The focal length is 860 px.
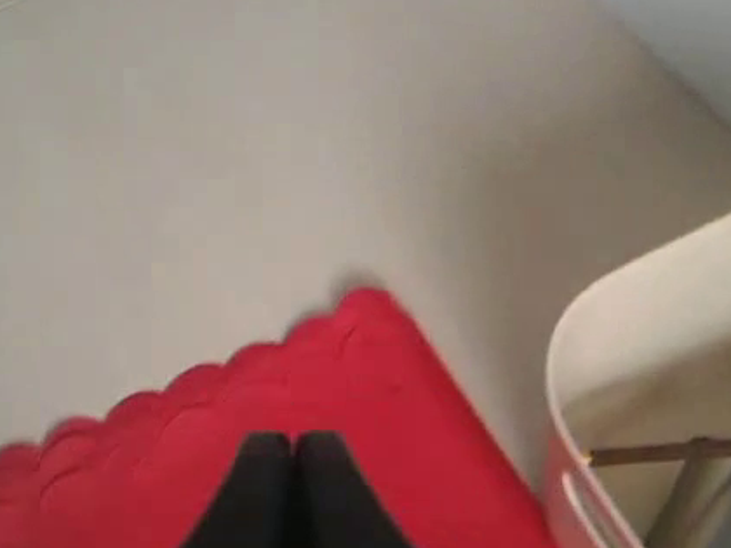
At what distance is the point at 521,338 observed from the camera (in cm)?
46.7

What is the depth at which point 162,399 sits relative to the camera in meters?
0.464

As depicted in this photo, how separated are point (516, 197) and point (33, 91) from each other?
1.138 feet

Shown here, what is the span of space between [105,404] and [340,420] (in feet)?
0.432

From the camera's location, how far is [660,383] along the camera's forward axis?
1.392ft

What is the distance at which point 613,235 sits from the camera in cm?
49.5

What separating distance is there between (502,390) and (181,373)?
0.173 metres

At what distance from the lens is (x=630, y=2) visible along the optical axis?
55.7 centimetres

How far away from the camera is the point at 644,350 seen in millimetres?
387

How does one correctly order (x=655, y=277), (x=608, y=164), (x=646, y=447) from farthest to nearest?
(x=608, y=164)
(x=646, y=447)
(x=655, y=277)

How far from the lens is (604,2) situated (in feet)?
1.908

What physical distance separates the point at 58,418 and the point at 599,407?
28.3 cm

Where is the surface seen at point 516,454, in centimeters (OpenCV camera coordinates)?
(7.4, 8.9, 43.5)

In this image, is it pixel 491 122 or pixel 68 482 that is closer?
pixel 68 482

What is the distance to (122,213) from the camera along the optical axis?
534mm

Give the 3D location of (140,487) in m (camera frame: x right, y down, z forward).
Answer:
(-0.117, 0.111, 0.439)

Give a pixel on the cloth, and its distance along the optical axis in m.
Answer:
[171,449], 0.449 m
